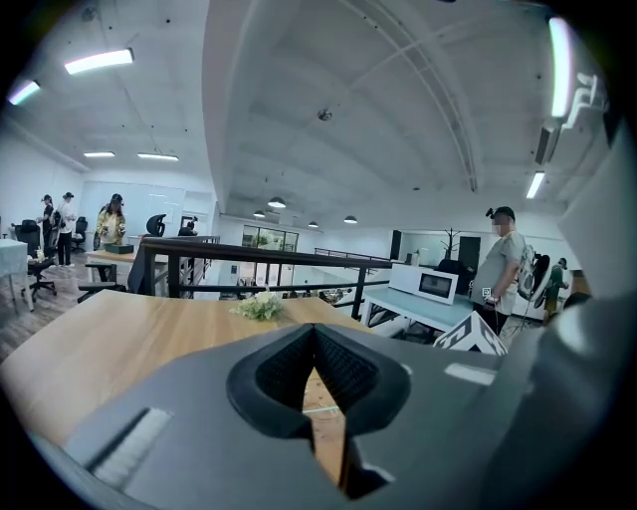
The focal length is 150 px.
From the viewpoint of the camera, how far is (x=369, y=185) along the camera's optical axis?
5.336m

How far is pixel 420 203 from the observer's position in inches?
200.05

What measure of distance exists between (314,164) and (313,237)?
369.3cm

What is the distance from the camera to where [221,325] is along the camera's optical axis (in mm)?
465

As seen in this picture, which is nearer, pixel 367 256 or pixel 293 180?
pixel 293 180

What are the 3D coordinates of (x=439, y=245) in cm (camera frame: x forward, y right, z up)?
(531.5, 516.1, 32.1)

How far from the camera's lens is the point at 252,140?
327.4 centimetres

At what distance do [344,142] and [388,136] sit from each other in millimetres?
1065

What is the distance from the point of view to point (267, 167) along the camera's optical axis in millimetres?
4689

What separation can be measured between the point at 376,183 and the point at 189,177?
6507mm

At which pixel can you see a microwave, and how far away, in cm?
(436,285), 107.4 cm

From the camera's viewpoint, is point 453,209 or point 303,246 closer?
point 453,209

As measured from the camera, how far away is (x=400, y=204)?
563.4 centimetres

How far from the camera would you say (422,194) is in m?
5.013

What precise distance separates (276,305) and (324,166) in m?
4.899

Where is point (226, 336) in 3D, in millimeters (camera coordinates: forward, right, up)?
(414, -299, -275)

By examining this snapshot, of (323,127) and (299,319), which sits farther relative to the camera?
(323,127)

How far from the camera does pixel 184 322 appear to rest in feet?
1.352
